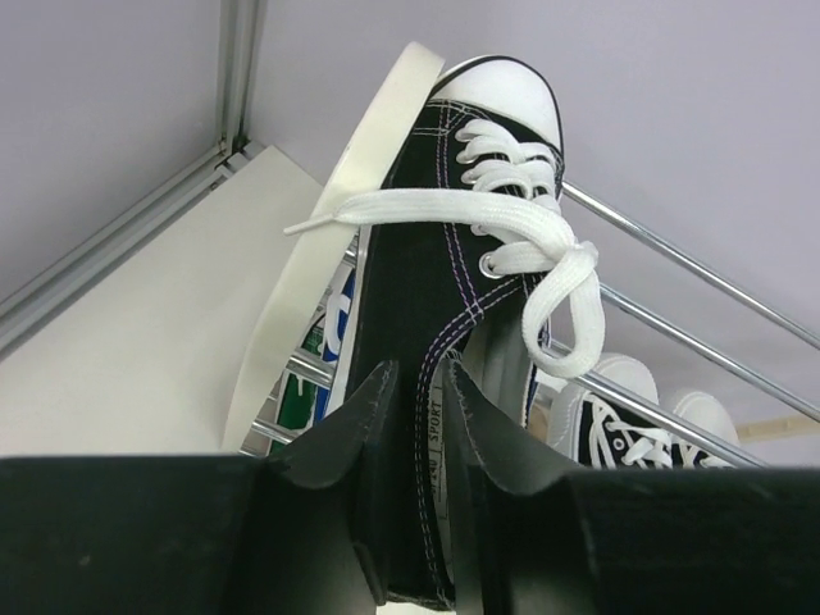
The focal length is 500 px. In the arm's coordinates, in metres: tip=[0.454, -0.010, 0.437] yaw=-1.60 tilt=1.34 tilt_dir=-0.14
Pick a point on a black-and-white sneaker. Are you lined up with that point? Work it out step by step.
Black-and-white sneaker: at (598, 434)
Where the gripper would land, going straight down: (419, 372)
Gap right in the image ≈ 0.220 m
Gap up in the image ≈ 0.029 m (measured in the arm's xy plane; from this camera angle, the point appears below the landing spot)
Image right, in the arm's axes = (cos(yaw), sin(yaw)) = (cos(-1.60), sin(-1.60)) = (-0.029, -1.000)
Image up, in the arm's axes = (-sin(yaw), cos(yaw)) = (1.000, -0.029)
Move = gap right · image right + gap up · image up = 0.220 · (-0.029, -1.000) + 0.029 · (1.000, -0.029) = (0.023, -0.221) m
New position = tip + move = (0.454, -0.010) + (0.023, -0.221) = (0.477, -0.231) m
Length of the move = √(0.023² + (-0.221)²) = 0.222 m
Lined up (within 0.02 m)? 0.222 ≥ 0.02, so no
